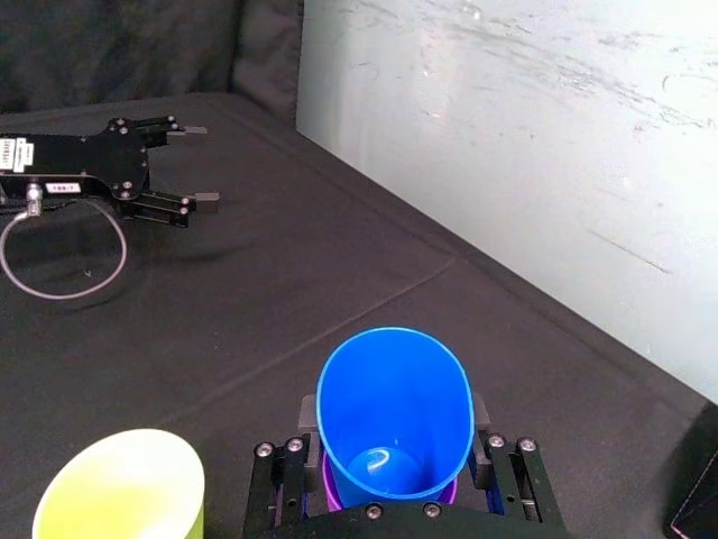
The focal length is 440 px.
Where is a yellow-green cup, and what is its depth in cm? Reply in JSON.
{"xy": [125, 494], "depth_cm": 21.1}
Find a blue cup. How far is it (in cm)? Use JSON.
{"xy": [393, 417], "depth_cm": 19.5}
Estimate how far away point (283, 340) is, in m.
0.37
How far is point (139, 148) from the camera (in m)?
0.35
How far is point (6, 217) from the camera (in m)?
0.45
